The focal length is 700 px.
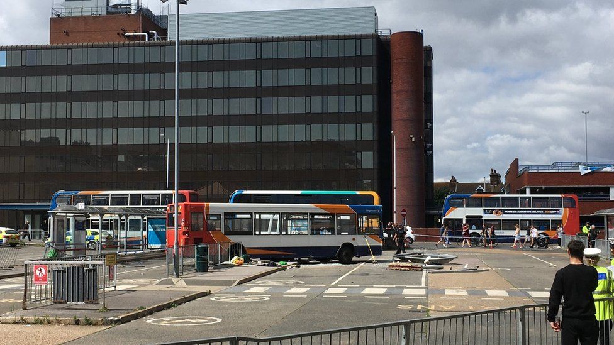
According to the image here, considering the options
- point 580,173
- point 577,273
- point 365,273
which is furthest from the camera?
point 580,173

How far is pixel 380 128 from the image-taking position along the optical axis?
7338 centimetres

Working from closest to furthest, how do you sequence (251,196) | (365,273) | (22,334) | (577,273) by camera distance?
(577,273)
(22,334)
(365,273)
(251,196)

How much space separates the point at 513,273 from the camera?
25922 mm

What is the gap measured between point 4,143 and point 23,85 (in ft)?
22.3

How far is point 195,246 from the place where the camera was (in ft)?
83.4

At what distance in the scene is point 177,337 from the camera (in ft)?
38.3

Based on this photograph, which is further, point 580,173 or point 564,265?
point 580,173

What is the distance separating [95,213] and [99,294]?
54.6ft

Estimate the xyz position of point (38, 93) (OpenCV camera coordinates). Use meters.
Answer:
(-29.11, -8.53, 76.12)

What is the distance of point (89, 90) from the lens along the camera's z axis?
2972 inches

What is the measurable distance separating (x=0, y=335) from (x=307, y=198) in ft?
92.4

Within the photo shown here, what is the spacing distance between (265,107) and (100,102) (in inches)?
704

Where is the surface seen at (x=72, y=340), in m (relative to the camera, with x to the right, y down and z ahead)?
(-3.85, 2.75, 11.50)

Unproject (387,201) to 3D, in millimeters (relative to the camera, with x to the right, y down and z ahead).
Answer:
(8487, 3062, 74250)

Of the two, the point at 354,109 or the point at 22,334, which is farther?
the point at 354,109

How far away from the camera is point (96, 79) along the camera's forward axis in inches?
2970

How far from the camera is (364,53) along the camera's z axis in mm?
72688

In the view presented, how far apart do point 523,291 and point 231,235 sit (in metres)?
15.2

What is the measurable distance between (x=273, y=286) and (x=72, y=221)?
1617cm

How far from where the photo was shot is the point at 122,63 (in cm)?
7525

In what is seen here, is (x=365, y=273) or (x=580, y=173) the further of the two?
(x=580, y=173)

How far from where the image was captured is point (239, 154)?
74.2 m
